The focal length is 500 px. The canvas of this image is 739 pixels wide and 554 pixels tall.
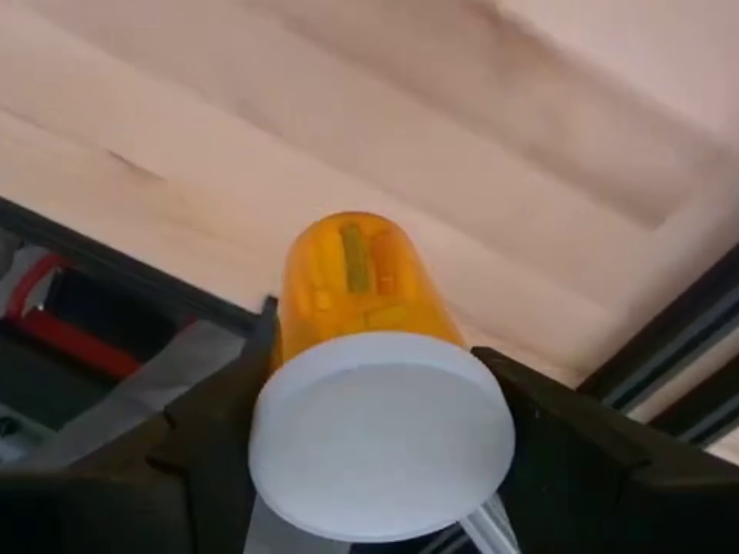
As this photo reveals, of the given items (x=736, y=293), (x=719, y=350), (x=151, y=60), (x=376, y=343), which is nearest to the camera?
(x=376, y=343)

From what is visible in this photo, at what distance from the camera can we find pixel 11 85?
227mm

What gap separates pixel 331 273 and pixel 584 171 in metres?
0.181

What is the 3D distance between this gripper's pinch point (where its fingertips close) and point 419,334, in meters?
0.034

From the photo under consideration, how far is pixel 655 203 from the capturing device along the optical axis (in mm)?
247

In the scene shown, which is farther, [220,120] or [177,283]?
[177,283]

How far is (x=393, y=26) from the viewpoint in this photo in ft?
0.690

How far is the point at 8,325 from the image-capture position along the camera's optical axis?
968 mm

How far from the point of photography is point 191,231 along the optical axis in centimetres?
26.7

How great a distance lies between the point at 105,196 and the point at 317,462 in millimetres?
234

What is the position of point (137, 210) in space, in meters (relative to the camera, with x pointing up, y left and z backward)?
(0.036, 0.126, -0.261)

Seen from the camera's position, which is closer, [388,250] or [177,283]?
[388,250]

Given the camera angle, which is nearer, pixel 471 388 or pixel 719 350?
pixel 471 388

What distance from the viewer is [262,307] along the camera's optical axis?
291mm

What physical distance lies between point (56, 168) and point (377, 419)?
25.2 cm

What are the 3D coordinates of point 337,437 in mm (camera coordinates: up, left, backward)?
(-26, 5, -79)

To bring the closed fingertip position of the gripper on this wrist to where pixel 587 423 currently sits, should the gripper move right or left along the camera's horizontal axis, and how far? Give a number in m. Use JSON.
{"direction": "right", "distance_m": 0.029}

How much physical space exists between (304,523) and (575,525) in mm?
44

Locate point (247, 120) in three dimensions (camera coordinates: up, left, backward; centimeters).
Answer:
(7.4, 5.8, -23.3)

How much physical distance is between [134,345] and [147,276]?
919mm

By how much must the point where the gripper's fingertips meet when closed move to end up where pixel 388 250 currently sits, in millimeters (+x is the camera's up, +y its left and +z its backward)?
(26, -2, -2)

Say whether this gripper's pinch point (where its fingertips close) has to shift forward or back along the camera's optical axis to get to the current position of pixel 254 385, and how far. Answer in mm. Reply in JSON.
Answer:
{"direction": "back", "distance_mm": 24}

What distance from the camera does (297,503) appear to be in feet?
0.275

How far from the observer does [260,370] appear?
9.1 centimetres

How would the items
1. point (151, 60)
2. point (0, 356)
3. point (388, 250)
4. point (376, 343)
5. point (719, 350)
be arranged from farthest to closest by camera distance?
point (0, 356)
point (719, 350)
point (151, 60)
point (388, 250)
point (376, 343)

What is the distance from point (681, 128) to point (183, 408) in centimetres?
24.1

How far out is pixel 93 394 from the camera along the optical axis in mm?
1000
